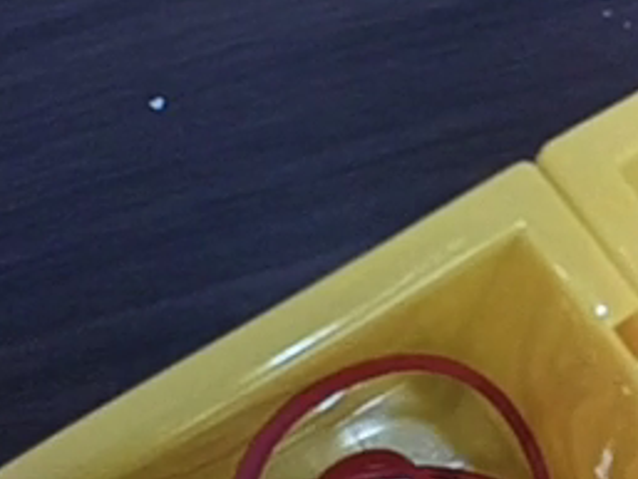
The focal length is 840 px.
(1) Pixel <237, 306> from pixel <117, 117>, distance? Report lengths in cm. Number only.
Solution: 6.3
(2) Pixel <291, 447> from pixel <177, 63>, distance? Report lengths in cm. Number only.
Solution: 11.2
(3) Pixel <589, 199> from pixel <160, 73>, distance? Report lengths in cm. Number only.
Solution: 13.9
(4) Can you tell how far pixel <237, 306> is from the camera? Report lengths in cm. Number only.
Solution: 20.5
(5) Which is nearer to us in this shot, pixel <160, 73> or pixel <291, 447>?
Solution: pixel <291, 447>
